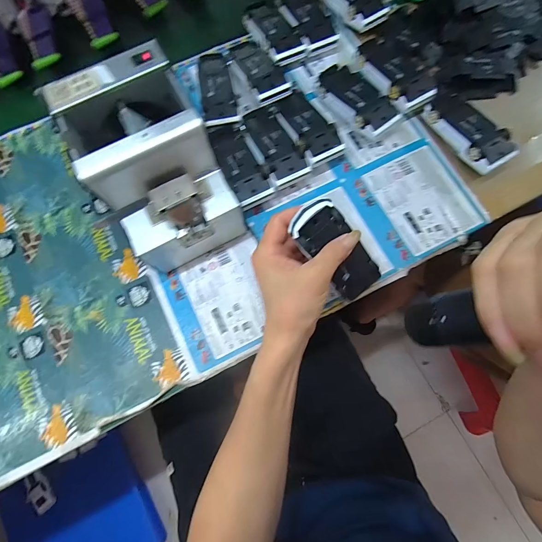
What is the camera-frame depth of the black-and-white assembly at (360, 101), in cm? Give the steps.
Opposite edges: (322, 71), (387, 129)
Real span across the view ≈ 12.2 cm
Span in pixels = √((387 − 322)² + (129 − 71)²) = 87 px
Focal length ≈ 300 px
Distance = focal length × real span / span in pixels = 300 × 12.2 / 87 = 42.1 cm
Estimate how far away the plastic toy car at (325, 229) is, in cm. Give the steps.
Opposite edges: (302, 207), (363, 292)
Real span across the view ≈ 11.2 cm
Span in pixels = √((363 − 302)² + (292 − 207)²) = 105 px
Distance = focal length × real span / span in pixels = 300 × 11.2 / 105 = 32.0 cm
